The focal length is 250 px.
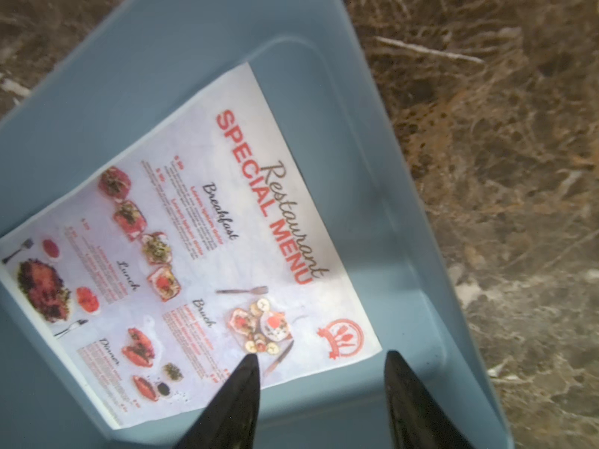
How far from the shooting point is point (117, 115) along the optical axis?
125 mm

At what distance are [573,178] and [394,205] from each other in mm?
68

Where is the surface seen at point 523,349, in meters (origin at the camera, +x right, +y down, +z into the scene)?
(0.106, 0.055, 0.110)

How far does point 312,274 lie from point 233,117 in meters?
0.08

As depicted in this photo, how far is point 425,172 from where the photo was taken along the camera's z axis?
101 millimetres

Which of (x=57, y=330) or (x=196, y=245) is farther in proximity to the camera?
(x=57, y=330)

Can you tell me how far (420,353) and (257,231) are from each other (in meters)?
0.10

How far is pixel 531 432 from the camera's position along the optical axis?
120mm

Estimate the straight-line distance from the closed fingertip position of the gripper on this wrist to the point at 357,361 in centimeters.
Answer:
4.6

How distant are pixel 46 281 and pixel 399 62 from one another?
225mm

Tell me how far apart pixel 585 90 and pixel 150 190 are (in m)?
0.19

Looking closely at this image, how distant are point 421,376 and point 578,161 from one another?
11.3 centimetres

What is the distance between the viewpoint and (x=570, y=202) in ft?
0.30

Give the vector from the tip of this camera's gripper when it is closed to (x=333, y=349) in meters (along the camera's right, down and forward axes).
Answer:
(0.009, 0.012, 0.038)

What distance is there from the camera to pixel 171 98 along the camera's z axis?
117 mm

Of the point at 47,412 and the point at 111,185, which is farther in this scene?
the point at 47,412

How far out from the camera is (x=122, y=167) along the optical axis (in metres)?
0.13

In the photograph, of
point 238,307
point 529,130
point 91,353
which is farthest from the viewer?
point 91,353

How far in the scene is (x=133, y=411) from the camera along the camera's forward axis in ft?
0.61

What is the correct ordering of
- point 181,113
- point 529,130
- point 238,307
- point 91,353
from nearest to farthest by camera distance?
point 529,130
point 181,113
point 238,307
point 91,353

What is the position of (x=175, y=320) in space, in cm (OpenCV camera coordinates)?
(-7.1, 5.2, 15.3)

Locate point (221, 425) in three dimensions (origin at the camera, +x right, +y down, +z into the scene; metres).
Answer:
(-0.019, 0.047, 0.065)

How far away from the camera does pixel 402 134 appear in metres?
0.10

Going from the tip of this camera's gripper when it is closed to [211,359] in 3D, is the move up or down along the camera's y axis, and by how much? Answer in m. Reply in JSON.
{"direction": "down", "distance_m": 0.024}

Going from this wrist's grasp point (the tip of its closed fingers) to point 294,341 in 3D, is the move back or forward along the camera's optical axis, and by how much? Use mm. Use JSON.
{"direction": "forward", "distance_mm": 43}

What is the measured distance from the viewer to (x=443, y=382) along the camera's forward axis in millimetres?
124

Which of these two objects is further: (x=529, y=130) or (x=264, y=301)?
(x=264, y=301)
